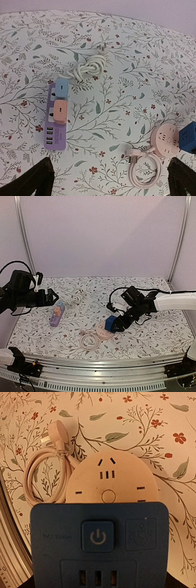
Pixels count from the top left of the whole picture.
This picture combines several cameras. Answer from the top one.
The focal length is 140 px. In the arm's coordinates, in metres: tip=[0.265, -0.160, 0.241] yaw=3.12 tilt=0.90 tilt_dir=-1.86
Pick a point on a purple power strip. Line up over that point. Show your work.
Purple power strip: pixel (57, 126)
Going straight down, the gripper lands at: (77, 157)
Offset right in the picture ~ -0.052 m
Offset up in the picture ~ 0.066 m
Picture right, in the arm's axes = (cos(yaw), sin(yaw)) = (cos(3.12), sin(3.12)) = (-1.000, 0.022)
Picture up, in the arm's axes = (-sin(yaw), cos(yaw)) = (-0.022, -1.000)
Move = offset right * picture right + offset up * picture up = -0.052 * (-1.000, 0.022) + 0.066 * (-0.022, -1.000) = (0.051, -0.067) m
Goal = tip + move = (0.265, -0.160) + (0.051, -0.067) = (0.316, -0.227) m
Length of the move = sqrt(0.051**2 + (-0.067)**2) = 0.084 m
Lined up already (within 0.02 m)? 0.084 >= 0.02, so no
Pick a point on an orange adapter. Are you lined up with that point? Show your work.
Orange adapter: pixel (60, 111)
Going straight down, the gripper lands at: (77, 157)
Offset right in the picture ~ -0.048 m
Offset up in the picture ~ 0.088 m
Picture right, in the arm's axes = (cos(yaw), sin(yaw)) = (cos(3.12), sin(3.12)) = (-1.000, 0.022)
Picture up, in the arm's axes = (-sin(yaw), cos(yaw)) = (-0.022, -1.000)
Move = offset right * picture right + offset up * picture up = -0.048 * (-1.000, 0.022) + 0.088 * (-0.022, -1.000) = (0.046, -0.089) m
Goal = tip + move = (0.265, -0.160) + (0.046, -0.089) = (0.311, -0.249) m
Length of the move = sqrt(0.046**2 + (-0.089)**2) = 0.100 m
Lined up (within 0.02 m)? 0.100 >= 0.02, so no
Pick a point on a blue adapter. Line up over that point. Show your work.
Blue adapter: pixel (61, 87)
Going straight down, the gripper lands at: (77, 157)
Offset right in the picture ~ -0.052 m
Offset up in the picture ~ 0.140 m
Picture right, in the arm's axes = (cos(yaw), sin(yaw)) = (cos(3.12), sin(3.12)) = (-1.000, 0.022)
Picture up, in the arm's axes = (-sin(yaw), cos(yaw)) = (-0.022, -1.000)
Move = offset right * picture right + offset up * picture up = -0.052 * (-1.000, 0.022) + 0.140 * (-0.022, -1.000) = (0.049, -0.141) m
Goal = tip + move = (0.265, -0.160) + (0.049, -0.141) = (0.314, -0.301) m
Length of the move = sqrt(0.049**2 + (-0.141)**2) = 0.149 m
Lined up already (within 0.02 m)? 0.149 >= 0.02, so no
